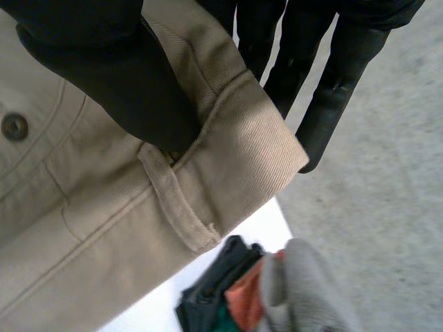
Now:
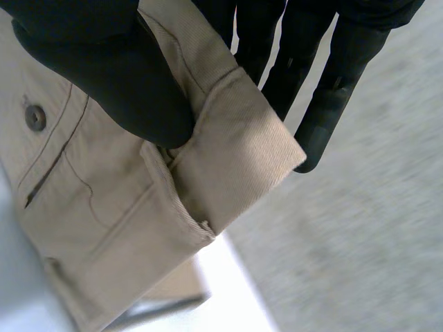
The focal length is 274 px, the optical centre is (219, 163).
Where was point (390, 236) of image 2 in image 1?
[400, 179]
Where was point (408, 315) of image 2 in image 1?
[404, 243]
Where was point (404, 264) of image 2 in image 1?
[409, 203]
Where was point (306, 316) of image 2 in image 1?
[319, 234]
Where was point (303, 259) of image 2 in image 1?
[322, 190]
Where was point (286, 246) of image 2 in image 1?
[309, 179]
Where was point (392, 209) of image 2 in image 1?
[407, 156]
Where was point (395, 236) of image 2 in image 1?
[405, 179]
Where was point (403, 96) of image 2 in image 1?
out of view
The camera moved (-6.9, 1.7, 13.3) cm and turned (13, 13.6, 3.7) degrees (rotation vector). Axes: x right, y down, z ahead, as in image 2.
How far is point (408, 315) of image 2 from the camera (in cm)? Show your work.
Same point in image 1: (404, 243)
Lens distortion: small
With the camera's turn undone = (404, 243) rotated by (-13, -13.6, -3.7) degrees = (338, 291)
Disparity in x = 338 − 408 = -70 px
Pixels from centre = 338 − 219 = 119 px
Depth = (focal length × move right − pixels from centre × move ahead) / disparity = (274 × (-6.9) − 119 × 13.3) / (-70) = (-1890.6 − 1582.7) / (-70) = -3473.3 / (-70) = 49.6 cm
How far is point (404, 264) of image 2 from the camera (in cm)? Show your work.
Same point in image 1: (409, 203)
Lens distortion: small
With the camera's turn undone = (409, 203) rotated by (-13, -13.6, -3.7) degrees = (336, 251)
Disparity in x = 336 − 404 = -68 px
Pixels from centre = 336 − 219 = 117 px
Depth = (focal length × move right − pixels from centre × move ahead) / disparity = (274 × (-6.9) − 117 × 13.3) / (-68) = (-1890.6 − 1556.1) / (-68) = -3446.7 / (-68) = 50.7 cm
